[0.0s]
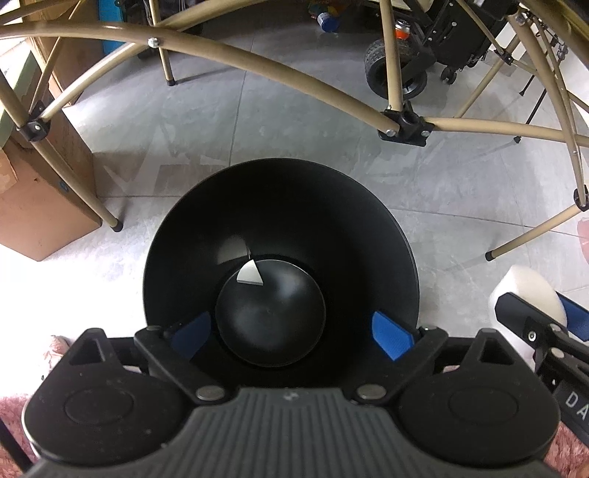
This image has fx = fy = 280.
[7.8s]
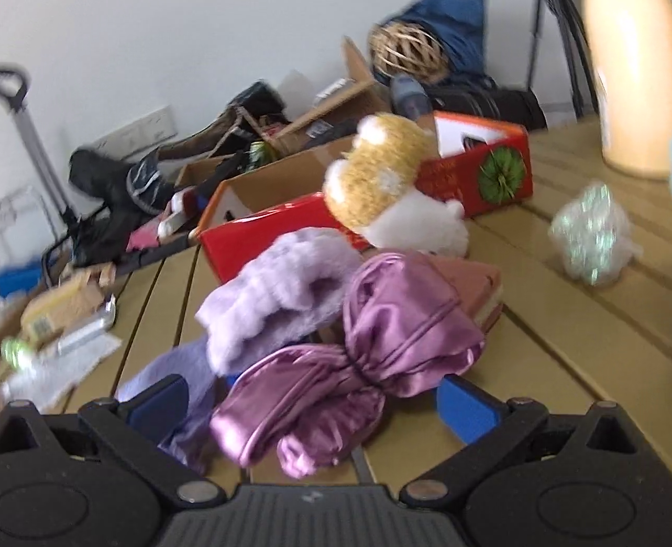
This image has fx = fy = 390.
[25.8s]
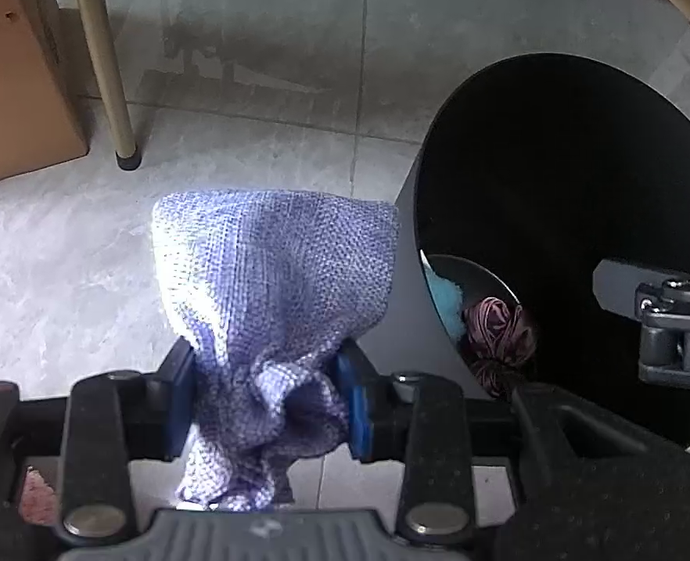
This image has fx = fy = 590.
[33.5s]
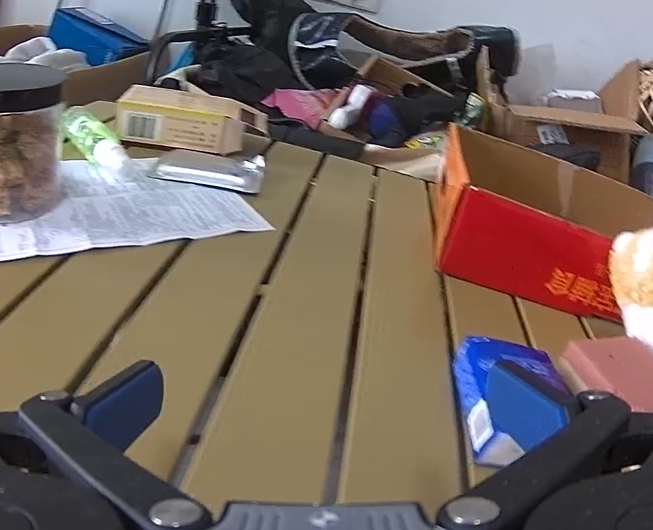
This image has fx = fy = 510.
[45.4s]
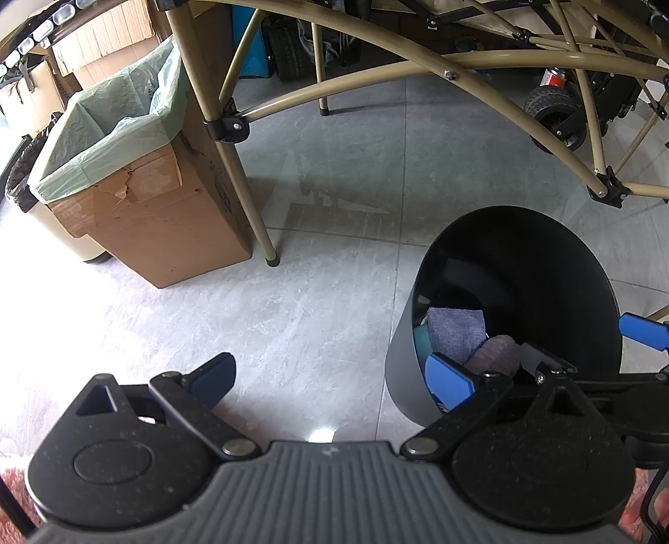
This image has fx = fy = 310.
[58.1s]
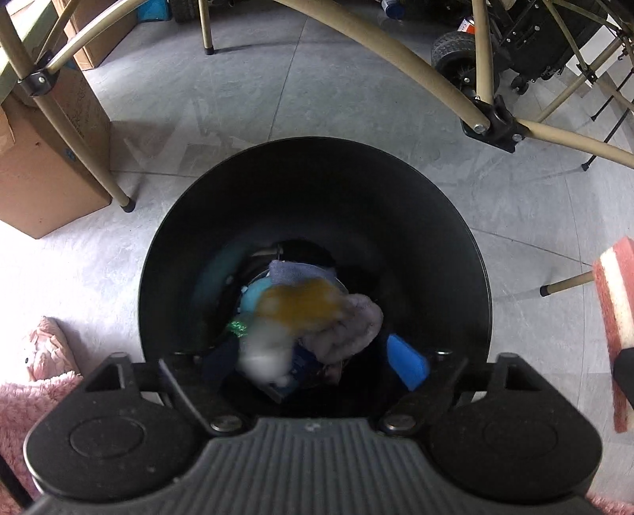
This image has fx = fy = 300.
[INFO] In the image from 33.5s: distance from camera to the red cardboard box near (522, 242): 0.354 m.
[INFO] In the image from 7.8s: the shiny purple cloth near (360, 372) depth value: 0.172 m.
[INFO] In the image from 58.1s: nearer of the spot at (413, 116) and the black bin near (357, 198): The black bin near (357, 198).
